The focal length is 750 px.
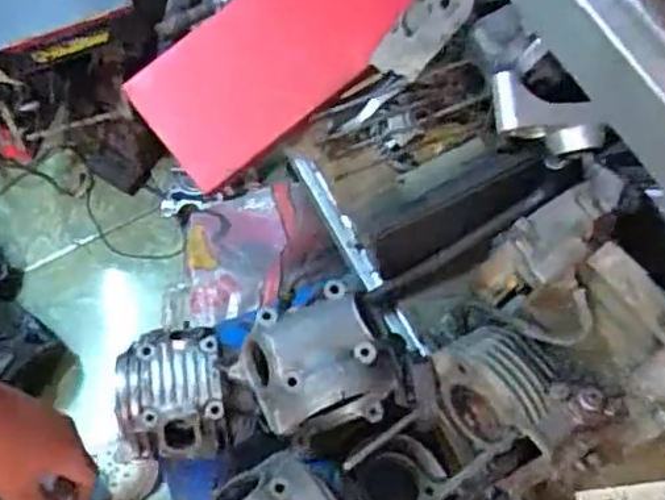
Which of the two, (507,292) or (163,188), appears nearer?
(507,292)

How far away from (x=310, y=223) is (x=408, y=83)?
0.432 meters

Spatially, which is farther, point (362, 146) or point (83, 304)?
point (83, 304)

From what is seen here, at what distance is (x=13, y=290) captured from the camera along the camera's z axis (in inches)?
51.40

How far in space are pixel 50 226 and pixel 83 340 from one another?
224 millimetres

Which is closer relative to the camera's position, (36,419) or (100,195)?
(36,419)

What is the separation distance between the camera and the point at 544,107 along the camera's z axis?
0.653 m

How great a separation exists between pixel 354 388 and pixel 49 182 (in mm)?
1024

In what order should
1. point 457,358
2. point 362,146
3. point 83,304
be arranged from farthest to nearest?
point 83,304 > point 362,146 > point 457,358

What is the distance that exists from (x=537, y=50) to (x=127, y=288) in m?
0.943

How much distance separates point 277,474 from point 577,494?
313 millimetres

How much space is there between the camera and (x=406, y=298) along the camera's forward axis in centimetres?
81.9

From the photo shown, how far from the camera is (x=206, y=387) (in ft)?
2.359

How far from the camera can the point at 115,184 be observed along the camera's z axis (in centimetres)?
143.7

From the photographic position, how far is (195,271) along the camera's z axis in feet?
3.573

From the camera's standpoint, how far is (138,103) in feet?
2.963

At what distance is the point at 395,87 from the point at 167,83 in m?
0.287

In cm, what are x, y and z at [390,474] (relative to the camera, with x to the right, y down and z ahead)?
(6.0, 23.3, 76.9)

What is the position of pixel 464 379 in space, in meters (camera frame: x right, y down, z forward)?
(0.106, 0.105, 0.604)

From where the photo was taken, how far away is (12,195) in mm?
1422

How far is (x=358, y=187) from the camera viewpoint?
2.895 ft

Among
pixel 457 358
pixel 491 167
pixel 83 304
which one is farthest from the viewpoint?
pixel 83 304

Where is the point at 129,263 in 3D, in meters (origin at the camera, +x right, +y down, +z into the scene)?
(-0.379, 0.026, 1.383)
